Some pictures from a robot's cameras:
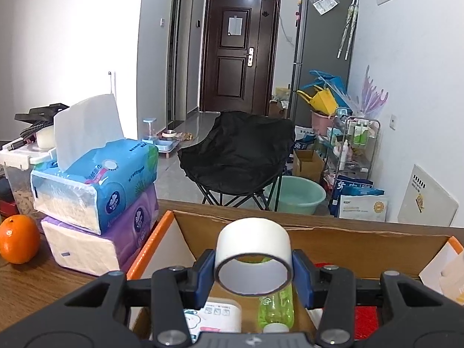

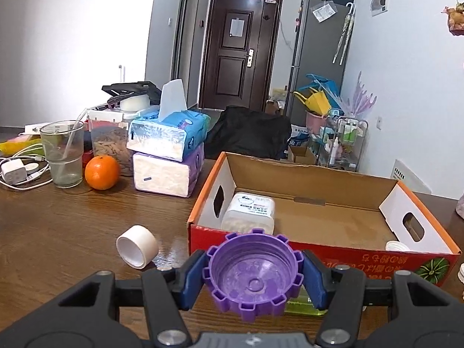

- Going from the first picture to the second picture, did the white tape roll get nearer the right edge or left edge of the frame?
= left edge
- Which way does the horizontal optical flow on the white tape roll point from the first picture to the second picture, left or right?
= left
